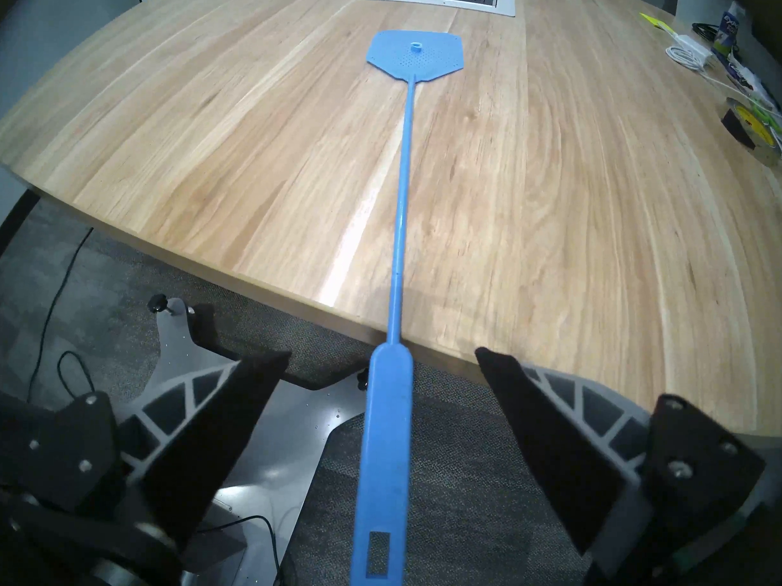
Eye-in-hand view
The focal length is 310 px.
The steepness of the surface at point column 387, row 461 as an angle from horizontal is 1°.
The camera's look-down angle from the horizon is 64°.
